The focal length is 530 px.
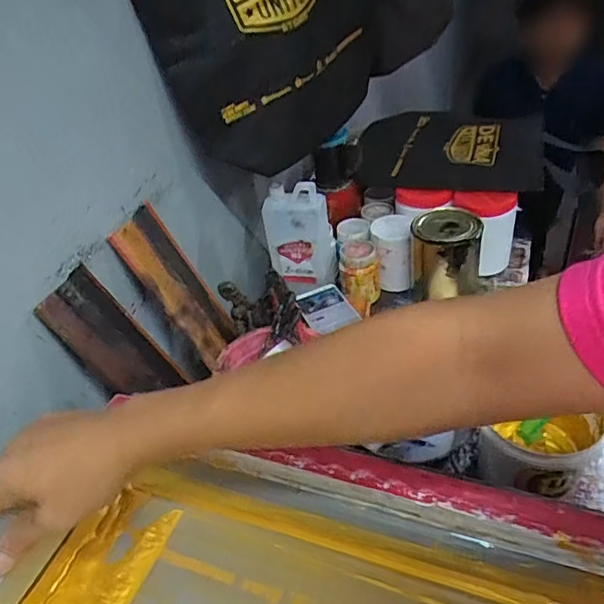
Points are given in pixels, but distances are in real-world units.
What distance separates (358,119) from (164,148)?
501 mm

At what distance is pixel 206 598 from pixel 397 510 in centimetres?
16.7

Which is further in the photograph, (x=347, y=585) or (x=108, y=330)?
(x=108, y=330)

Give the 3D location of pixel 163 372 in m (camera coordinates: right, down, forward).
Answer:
(-0.178, 0.091, 0.685)

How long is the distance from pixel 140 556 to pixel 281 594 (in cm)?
12.5

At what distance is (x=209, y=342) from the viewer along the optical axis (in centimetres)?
77.4

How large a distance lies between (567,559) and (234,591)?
0.26 m

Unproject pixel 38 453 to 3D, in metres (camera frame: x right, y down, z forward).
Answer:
(-0.178, 0.102, 0.358)

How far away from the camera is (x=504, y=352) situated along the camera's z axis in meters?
0.28

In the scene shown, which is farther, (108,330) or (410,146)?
(410,146)

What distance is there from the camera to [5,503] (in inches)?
14.33

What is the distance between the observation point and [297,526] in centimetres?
45.3

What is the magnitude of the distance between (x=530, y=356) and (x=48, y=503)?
0.32m

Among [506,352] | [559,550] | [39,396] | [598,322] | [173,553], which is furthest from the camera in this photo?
[39,396]

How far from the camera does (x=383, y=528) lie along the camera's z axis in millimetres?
446

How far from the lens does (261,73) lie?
767 millimetres

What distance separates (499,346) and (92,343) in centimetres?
48.4

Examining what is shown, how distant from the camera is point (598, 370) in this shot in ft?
0.79

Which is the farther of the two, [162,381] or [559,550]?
[162,381]

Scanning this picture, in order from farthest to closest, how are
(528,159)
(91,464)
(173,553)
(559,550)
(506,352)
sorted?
(528,159)
(173,553)
(559,550)
(91,464)
(506,352)

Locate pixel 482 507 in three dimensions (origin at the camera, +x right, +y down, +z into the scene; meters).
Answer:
(0.143, 0.162, 0.419)

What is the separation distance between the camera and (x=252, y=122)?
0.80 m

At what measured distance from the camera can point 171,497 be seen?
19.11 inches
